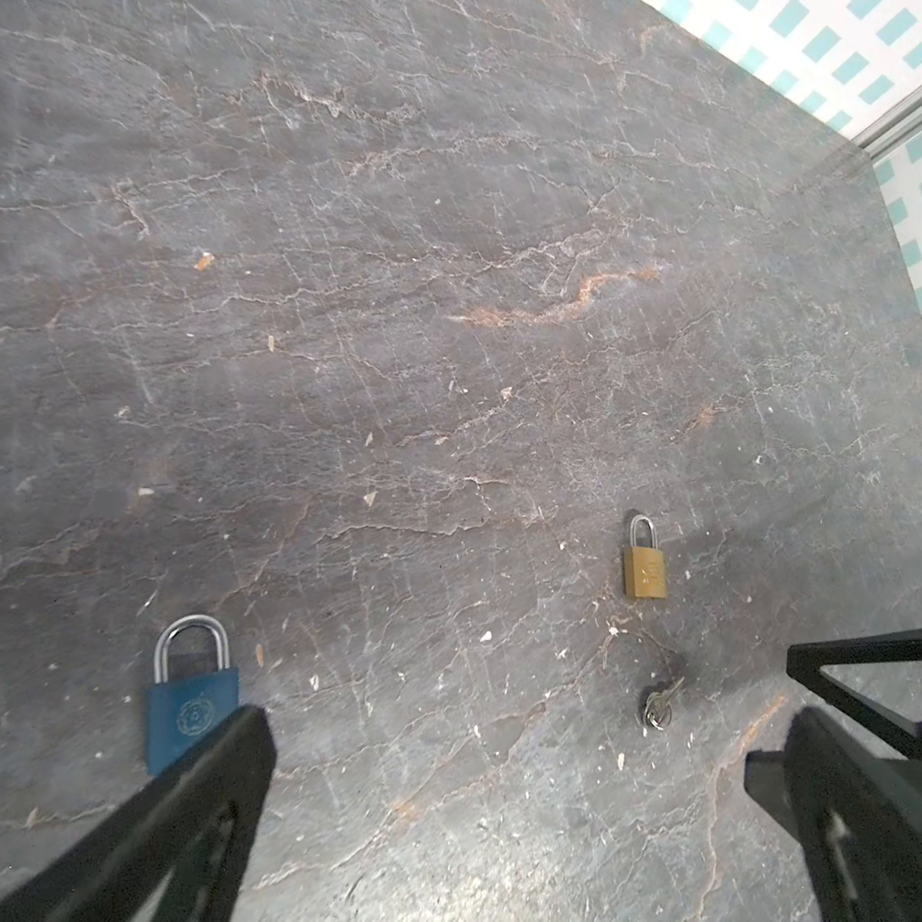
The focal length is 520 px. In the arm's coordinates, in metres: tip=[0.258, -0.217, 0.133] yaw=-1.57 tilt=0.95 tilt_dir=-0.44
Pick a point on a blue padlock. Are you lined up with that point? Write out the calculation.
Blue padlock: at (184, 710)
Spot straight below the gripper: (349, 697)
Offset right in the picture ≈ -0.053 m
Offset up in the picture ≈ -0.001 m
Picture right, in the arm's axes = (cos(yaw), sin(yaw)) = (cos(-1.57), sin(-1.57)) = (0.001, -1.000)
Picture up, in the arm's axes = (-sin(yaw), cos(yaw)) = (1.000, 0.001)
Move = offset right × picture right + offset up × picture up = -0.053 × (0.001, -1.000) + (-0.001) × (1.000, 0.001) = (-0.001, 0.053) m
Goal = tip + move = (0.258, -0.217) + (-0.001, 0.053) = (0.257, -0.164) m
Length of the move = √((-0.001)² + 0.053²) = 0.053 m
Lined up (within 0.02 m)? 0.053 ≥ 0.02, so no
